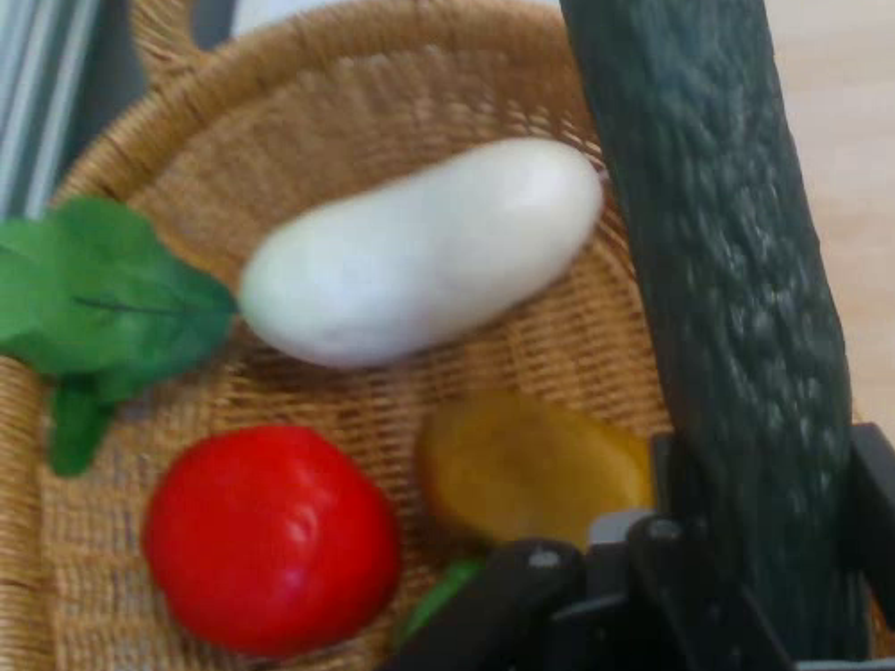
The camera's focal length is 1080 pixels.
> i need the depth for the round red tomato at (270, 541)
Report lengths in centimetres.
32.0 centimetres
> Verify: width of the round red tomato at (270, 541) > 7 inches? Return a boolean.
False
